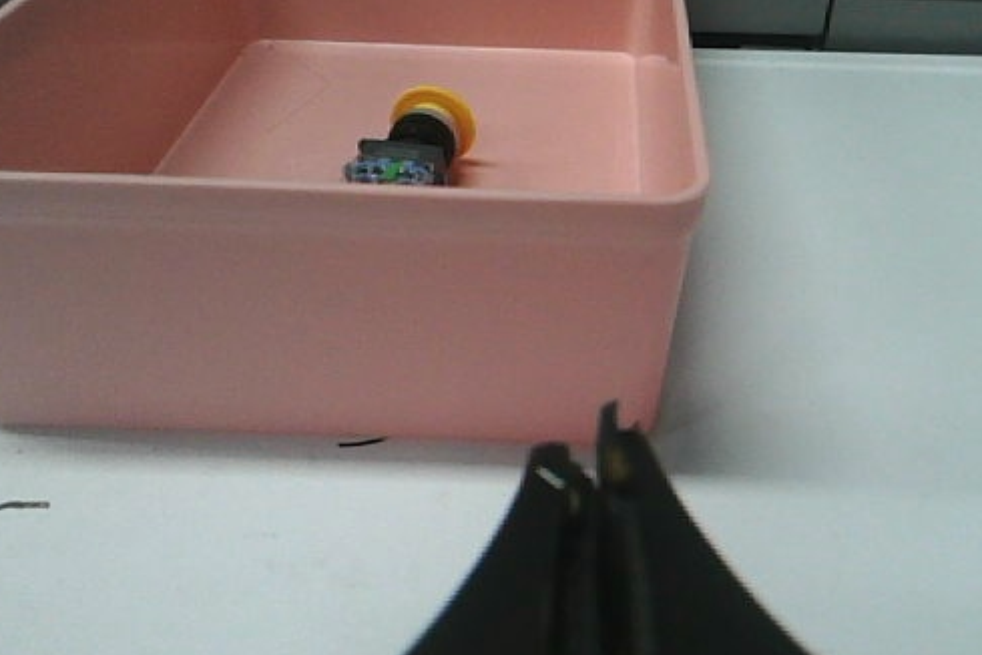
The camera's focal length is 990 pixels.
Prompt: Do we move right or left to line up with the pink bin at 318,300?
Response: left

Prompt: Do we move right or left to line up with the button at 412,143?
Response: left

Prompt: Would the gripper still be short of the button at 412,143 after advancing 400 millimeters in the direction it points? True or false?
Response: False

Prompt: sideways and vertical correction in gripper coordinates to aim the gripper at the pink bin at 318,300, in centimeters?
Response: 7.6 to the left, 4.1 down

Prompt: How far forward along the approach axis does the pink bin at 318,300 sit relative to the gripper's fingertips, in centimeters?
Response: 15.6

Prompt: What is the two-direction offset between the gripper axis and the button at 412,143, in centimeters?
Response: 7.1 to the left, 3.2 down

